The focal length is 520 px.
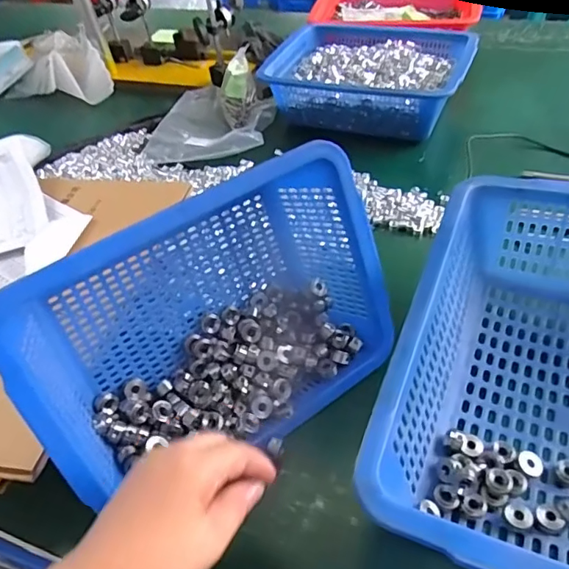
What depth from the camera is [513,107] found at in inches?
33.86

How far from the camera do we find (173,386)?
0.483 m

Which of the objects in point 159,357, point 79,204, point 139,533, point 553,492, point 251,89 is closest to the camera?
point 139,533

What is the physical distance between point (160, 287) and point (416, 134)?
49.2 centimetres

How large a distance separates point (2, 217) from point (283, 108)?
0.452m

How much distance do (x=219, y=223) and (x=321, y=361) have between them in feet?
0.543

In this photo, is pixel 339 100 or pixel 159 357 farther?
pixel 339 100

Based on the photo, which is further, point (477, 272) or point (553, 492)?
point (477, 272)

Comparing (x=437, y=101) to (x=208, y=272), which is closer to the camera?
(x=208, y=272)

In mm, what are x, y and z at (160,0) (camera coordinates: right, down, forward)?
(-353, -810, 1471)

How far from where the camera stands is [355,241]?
46.6 cm

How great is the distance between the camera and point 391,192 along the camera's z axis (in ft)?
2.303

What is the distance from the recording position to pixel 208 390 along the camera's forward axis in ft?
1.583

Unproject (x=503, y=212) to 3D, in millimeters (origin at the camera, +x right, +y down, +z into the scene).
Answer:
(218, -72, 513)

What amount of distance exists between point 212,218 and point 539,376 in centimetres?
34.2

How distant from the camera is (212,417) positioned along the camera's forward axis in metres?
0.462

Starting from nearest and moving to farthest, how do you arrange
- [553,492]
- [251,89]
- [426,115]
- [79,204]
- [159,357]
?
[553,492] → [159,357] → [79,204] → [426,115] → [251,89]

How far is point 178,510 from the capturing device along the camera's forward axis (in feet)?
0.933

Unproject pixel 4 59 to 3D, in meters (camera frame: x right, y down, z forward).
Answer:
(-0.572, -0.461, 1.056)

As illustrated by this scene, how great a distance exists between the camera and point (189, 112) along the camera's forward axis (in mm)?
894

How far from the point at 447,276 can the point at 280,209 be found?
0.571 ft

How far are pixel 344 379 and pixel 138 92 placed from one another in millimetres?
882

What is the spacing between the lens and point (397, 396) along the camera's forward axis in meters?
0.368
